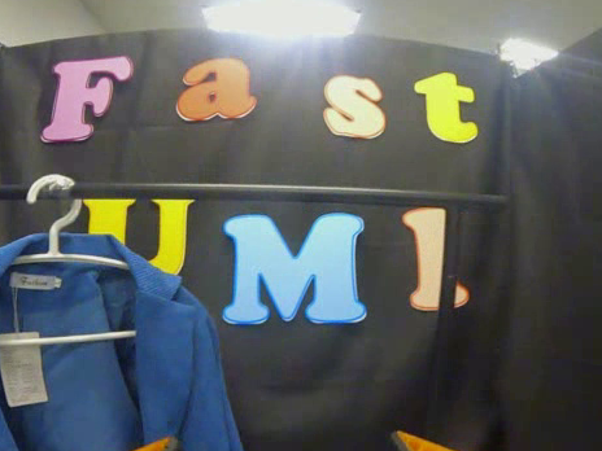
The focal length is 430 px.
[request] Given the surface at column 459, row 66 and the surface at column 257, row 318, return the one closer to the camera.
[reply] The surface at column 257, row 318
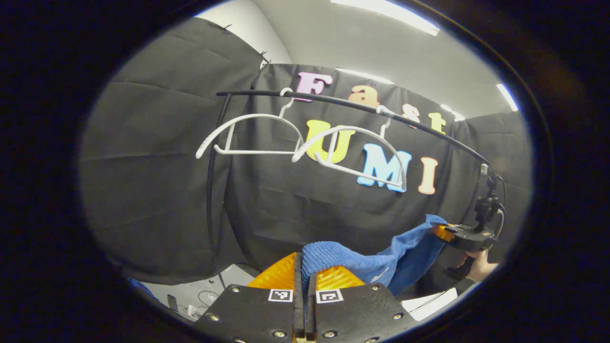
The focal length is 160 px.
[request] Given the surface at column 312, row 213 and the surface at column 358, row 66, return the one closer to the camera.
[reply] The surface at column 312, row 213
